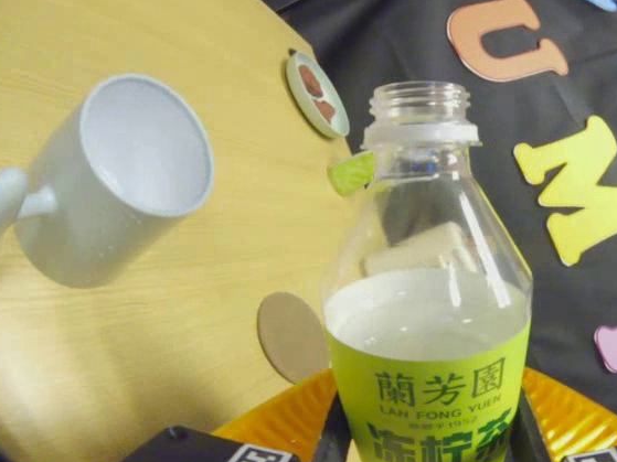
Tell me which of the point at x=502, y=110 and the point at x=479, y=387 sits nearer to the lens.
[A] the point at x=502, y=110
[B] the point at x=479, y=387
B
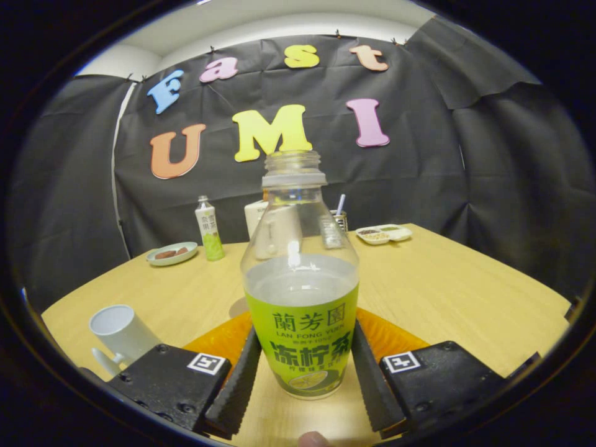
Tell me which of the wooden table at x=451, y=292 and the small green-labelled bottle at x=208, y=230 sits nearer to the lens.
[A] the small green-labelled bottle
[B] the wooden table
B
